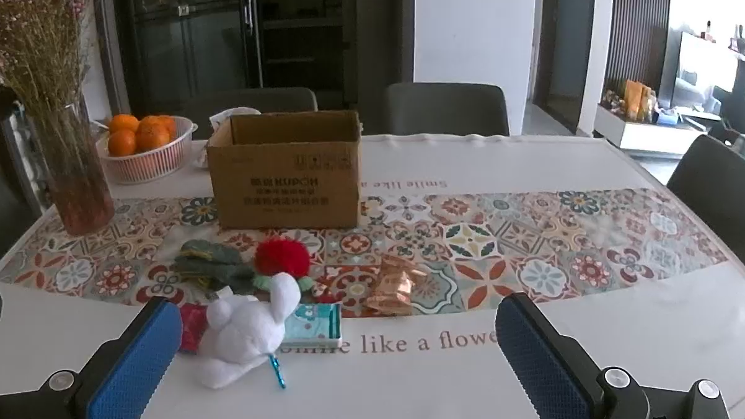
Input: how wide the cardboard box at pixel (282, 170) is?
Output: 22.9cm.
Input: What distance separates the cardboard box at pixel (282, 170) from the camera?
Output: 56.4cm.
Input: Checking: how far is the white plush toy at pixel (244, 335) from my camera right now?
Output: 36.5cm.
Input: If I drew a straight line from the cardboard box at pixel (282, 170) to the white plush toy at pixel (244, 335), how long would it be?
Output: 26.6cm.
